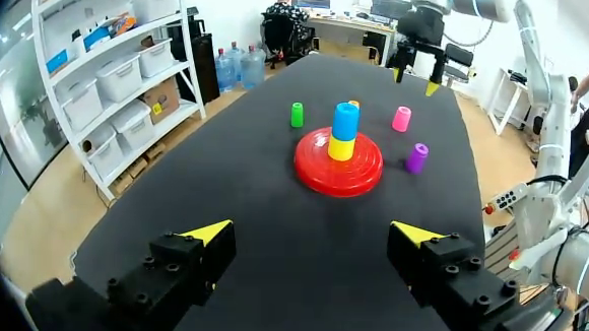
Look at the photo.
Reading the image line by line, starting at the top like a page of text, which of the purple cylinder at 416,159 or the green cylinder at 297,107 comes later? the purple cylinder
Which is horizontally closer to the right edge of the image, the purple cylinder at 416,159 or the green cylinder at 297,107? the purple cylinder
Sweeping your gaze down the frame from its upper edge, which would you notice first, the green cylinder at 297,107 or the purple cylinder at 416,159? the green cylinder
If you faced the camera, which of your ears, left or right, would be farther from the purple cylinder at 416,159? right
